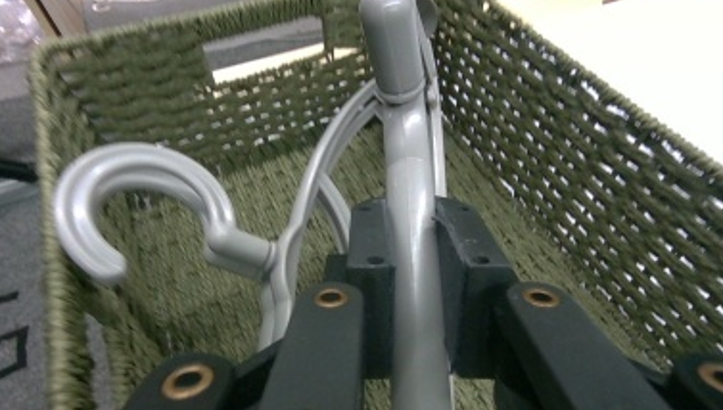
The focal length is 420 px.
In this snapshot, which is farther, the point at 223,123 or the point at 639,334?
the point at 223,123

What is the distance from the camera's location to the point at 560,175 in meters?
0.249

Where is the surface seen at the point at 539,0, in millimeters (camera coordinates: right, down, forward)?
(234, -267, 532)

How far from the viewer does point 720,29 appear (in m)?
0.461

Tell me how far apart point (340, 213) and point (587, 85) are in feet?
0.478

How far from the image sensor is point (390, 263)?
0.261 ft

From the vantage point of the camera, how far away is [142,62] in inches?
9.58

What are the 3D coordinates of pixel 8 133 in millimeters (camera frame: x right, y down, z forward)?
(-1057, -216, 1275)

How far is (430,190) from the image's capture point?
0.116 meters

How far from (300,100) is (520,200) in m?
0.179

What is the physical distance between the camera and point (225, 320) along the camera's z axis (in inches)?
9.71

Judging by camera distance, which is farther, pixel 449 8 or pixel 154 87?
pixel 449 8

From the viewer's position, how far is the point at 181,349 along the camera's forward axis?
23.7 centimetres

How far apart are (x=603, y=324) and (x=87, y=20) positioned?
6.735 ft

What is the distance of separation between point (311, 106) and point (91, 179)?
193mm

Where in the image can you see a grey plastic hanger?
(411, 211)

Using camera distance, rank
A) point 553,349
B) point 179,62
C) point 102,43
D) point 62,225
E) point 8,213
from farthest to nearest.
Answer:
point 8,213 → point 179,62 → point 102,43 → point 62,225 → point 553,349

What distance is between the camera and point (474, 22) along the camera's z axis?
0.271 m
